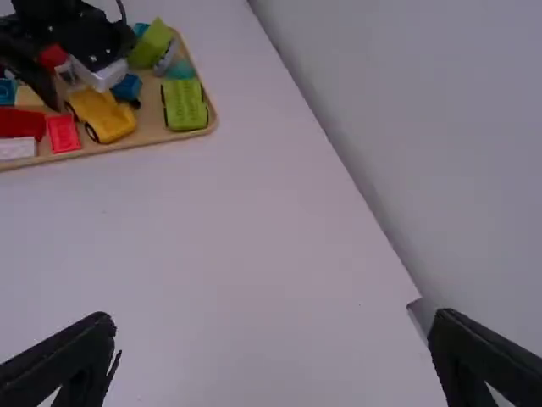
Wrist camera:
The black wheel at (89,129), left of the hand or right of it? left
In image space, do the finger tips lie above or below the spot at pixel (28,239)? below
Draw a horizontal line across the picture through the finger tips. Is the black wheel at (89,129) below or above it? above
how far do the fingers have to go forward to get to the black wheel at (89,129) 366 mm
